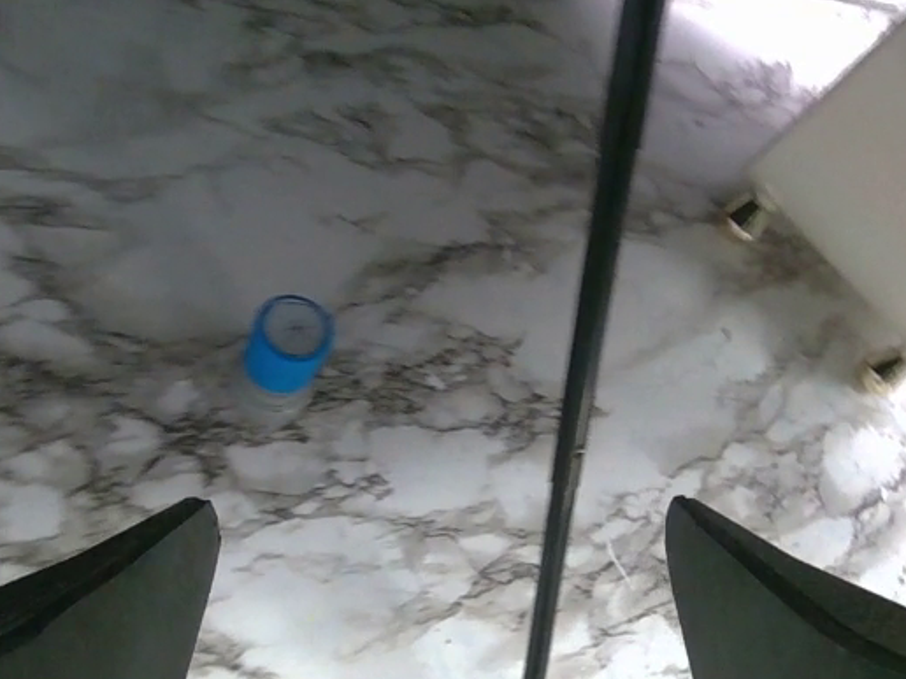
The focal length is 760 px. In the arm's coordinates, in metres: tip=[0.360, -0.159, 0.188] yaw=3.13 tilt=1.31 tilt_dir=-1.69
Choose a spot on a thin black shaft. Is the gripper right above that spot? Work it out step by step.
Thin black shaft: pixel (615, 160)
Going straight down, the gripper lands at: (287, 632)
Error right in the picture ≈ 0.033 m
Error up in the picture ≈ 0.080 m
Picture right, in the arm's axes = (cos(yaw), sin(yaw)) = (cos(3.13), sin(3.13)) = (-1.000, 0.012)
Picture up, in the arm's axes = (-sin(yaw), cos(yaw)) = (-0.012, -1.000)
Move = error right × picture right + error up × picture up = 0.033 × (-1.000, 0.012) + 0.080 × (-0.012, -1.000) = (-0.034, -0.080) m
Target = tip + move = (0.360, -0.159) + (-0.034, -0.080) = (0.326, -0.239) m
Distance to move = √((-0.034)² + (-0.080)²) = 0.087 m
Lined up (within 0.02 m)? 0.087 ≥ 0.02, so no
